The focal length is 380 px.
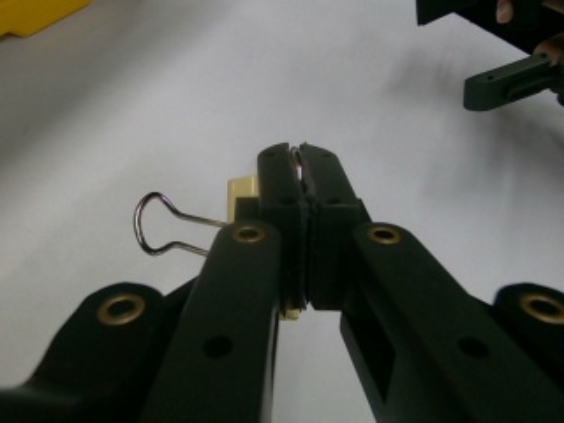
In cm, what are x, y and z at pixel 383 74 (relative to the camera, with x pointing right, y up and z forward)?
(7.8, 10.5, 29.7)

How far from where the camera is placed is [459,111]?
0.994ft

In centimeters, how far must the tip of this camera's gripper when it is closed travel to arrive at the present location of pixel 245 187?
1.5

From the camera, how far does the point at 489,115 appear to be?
31.4 centimetres

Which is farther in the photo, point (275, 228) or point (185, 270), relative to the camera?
point (185, 270)

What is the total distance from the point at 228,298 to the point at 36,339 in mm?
122

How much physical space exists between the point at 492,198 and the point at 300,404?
0.636ft

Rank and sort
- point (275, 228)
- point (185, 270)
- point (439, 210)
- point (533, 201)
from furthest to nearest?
point (533, 201)
point (439, 210)
point (185, 270)
point (275, 228)

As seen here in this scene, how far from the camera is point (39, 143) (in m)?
0.18

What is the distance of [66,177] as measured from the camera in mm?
177

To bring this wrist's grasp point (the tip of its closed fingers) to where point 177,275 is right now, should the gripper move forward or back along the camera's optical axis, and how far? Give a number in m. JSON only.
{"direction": "forward", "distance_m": 0.064}

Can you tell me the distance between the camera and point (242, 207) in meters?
0.10

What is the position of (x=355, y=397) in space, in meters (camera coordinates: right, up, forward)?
(0.032, -0.083, 0.170)

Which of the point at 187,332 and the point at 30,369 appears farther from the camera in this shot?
the point at 30,369

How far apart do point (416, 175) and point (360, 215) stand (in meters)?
0.18

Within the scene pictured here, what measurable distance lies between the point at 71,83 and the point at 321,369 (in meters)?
0.20

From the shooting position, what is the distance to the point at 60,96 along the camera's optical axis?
0.648ft

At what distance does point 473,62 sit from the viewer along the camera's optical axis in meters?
0.35

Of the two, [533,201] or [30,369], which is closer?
[30,369]

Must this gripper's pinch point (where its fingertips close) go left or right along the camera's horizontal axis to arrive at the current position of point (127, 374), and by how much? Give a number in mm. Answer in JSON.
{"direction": "left", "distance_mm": 22}

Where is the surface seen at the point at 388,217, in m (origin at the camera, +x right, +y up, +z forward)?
(0.063, -0.004, 0.228)

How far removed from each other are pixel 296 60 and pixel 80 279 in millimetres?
202

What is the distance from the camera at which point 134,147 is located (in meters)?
0.20

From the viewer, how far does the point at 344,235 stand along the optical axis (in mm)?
90

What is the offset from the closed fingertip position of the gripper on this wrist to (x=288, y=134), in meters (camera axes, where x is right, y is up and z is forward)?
(0.002, 0.042, 0.127)

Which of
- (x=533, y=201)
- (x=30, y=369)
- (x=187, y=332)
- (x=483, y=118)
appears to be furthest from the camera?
(x=483, y=118)
